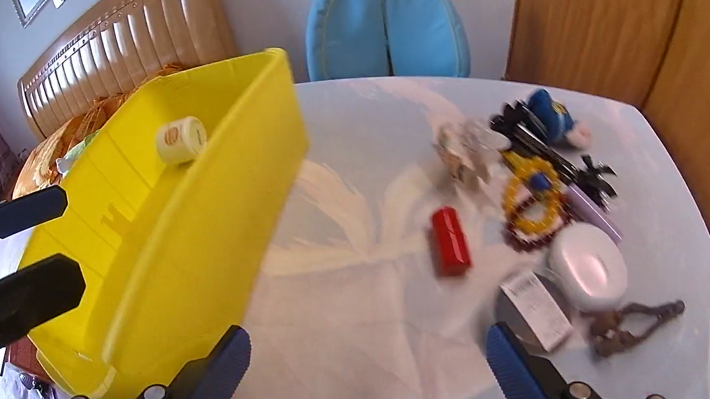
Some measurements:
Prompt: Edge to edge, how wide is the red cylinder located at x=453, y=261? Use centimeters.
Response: Roughly 2.6 centimeters.

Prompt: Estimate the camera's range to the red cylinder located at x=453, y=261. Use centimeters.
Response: 23.2 centimeters, roughly.

